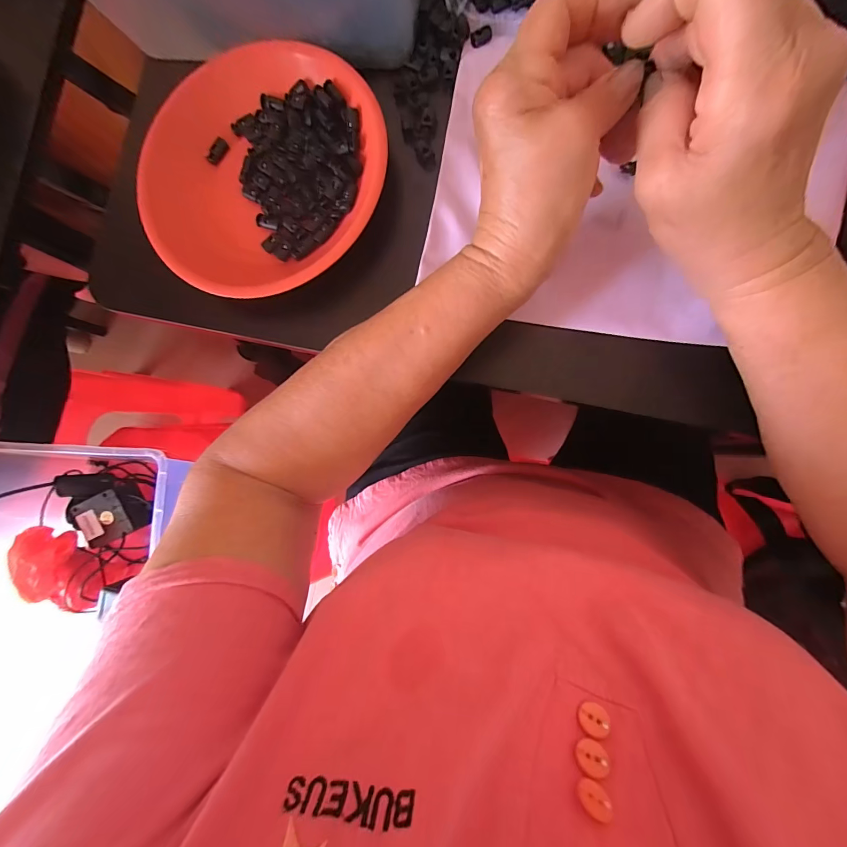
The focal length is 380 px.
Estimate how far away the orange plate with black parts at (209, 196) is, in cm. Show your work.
Opposite edges: (263, 40), (263, 297)
Real size ≈ 20.1 cm
Size in pixels = 297 − 40 = 257 px
Distance from the camera = focal length × real size ÷ size in pixels = 380 × 20.1 ÷ 257 = 29.7 cm
